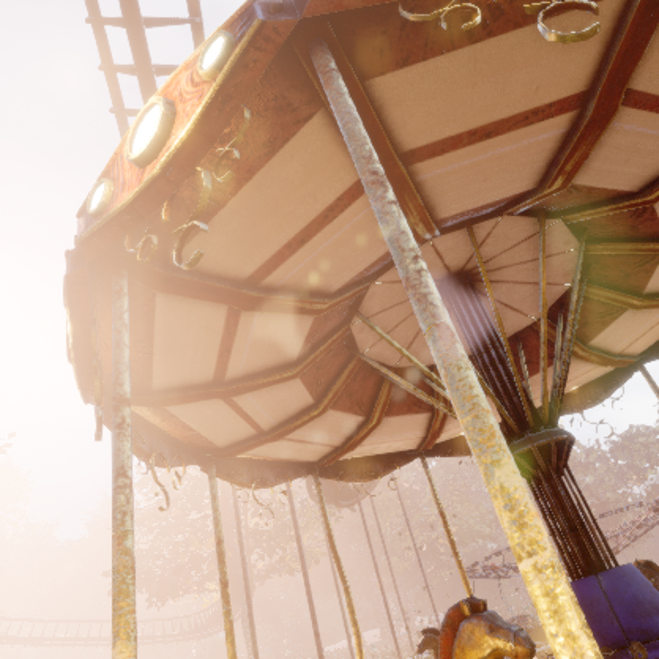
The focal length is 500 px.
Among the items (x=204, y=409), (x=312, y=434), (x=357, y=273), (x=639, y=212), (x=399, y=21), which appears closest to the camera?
(x=399, y=21)

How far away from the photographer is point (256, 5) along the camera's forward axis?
245 centimetres

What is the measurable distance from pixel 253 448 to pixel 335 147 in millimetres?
4361

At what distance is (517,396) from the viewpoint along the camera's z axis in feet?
16.3

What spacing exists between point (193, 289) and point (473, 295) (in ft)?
10.5

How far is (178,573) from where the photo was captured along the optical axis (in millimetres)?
32012

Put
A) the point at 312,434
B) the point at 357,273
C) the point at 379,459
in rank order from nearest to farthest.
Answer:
the point at 357,273, the point at 312,434, the point at 379,459

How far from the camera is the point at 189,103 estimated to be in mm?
2635

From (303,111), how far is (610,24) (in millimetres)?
1815

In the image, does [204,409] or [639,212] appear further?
[204,409]

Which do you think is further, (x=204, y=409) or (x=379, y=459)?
(x=379, y=459)

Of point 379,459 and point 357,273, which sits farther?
point 379,459

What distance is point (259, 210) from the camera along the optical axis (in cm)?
331

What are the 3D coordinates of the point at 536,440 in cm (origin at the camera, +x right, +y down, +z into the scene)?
(187, 100, 446)

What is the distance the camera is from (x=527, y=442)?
4.49 m

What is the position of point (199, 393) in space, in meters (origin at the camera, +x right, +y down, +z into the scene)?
(-1.25, 0.61, 4.95)

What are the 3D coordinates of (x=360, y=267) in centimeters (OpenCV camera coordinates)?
(25, -51, 408)

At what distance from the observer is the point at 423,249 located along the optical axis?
187 inches

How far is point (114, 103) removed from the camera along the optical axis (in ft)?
39.0

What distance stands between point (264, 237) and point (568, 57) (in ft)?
7.15

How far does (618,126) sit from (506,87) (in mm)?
1043

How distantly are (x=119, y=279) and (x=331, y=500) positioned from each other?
77.0ft

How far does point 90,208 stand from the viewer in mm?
3135
